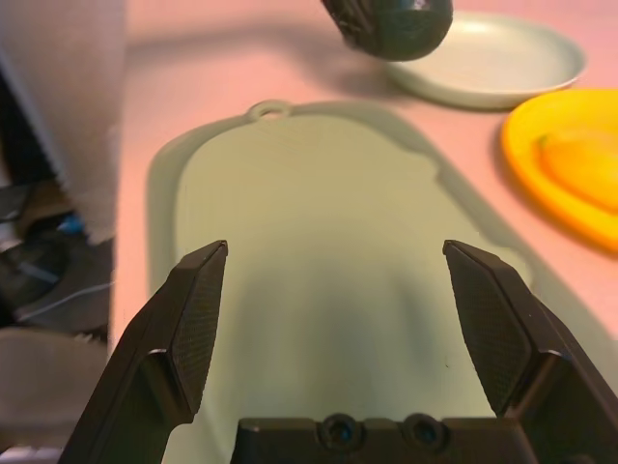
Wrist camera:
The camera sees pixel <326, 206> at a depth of 27 centimetres.
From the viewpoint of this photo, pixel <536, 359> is 8 centimetres away.
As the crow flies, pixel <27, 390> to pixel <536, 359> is 42 centimetres.
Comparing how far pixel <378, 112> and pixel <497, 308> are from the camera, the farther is pixel <378, 112>.
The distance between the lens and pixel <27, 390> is 35 centimetres.
